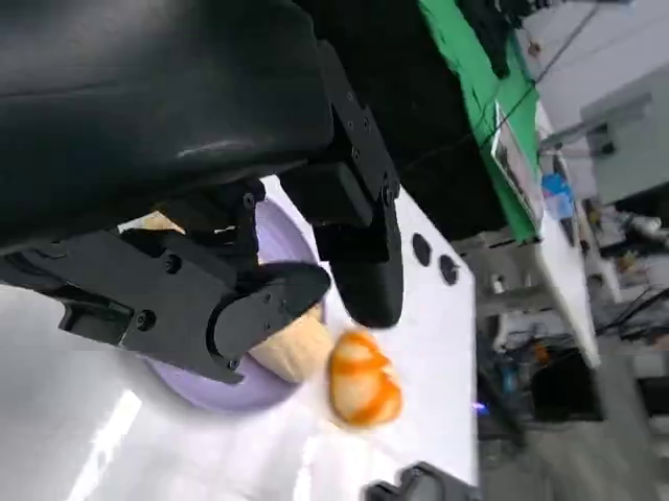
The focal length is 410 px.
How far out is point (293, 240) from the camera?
0.430m

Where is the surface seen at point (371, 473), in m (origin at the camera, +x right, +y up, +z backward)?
(0.034, -0.239, -0.439)

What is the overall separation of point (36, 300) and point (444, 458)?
1.693ft

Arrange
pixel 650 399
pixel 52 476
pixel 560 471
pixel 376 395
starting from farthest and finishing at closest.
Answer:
pixel 650 399, pixel 560 471, pixel 376 395, pixel 52 476

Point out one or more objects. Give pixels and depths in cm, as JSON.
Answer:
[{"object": "towel", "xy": [297, 351], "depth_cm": 35.6}]

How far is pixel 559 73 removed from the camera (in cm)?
201.0

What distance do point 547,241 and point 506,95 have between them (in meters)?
0.430

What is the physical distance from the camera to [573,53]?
1.934 m

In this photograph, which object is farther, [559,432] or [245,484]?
[559,432]

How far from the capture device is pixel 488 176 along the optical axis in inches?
37.41

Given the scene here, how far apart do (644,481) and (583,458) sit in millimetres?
1856

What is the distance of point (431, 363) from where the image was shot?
606 millimetres

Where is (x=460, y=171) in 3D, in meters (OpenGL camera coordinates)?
(0.280, 0.188, -0.957)

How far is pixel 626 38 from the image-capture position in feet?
6.068

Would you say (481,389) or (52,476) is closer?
(52,476)

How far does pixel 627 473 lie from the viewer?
12.418 ft

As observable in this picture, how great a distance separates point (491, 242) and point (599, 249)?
7.299ft

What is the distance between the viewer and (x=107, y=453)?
0.848ft
